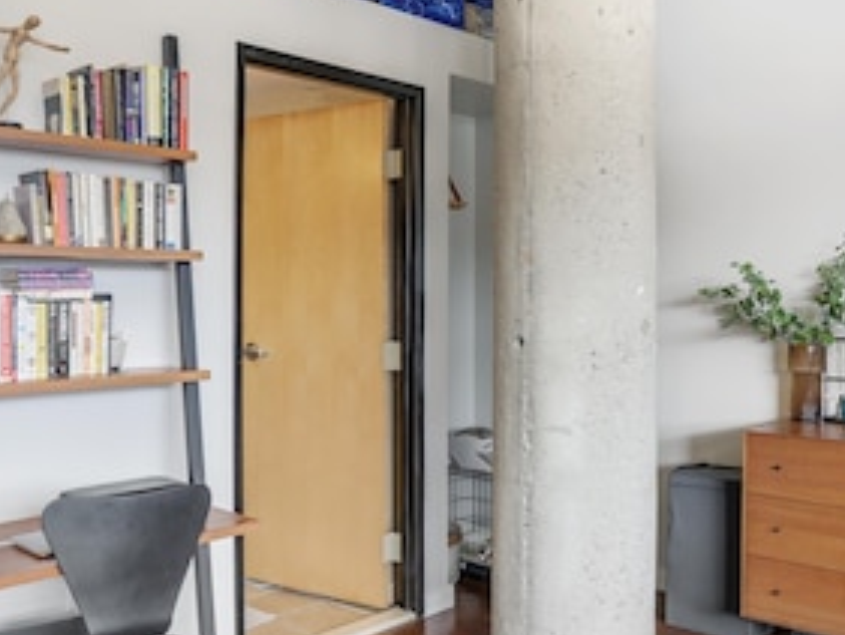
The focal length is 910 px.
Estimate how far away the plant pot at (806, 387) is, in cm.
352.5
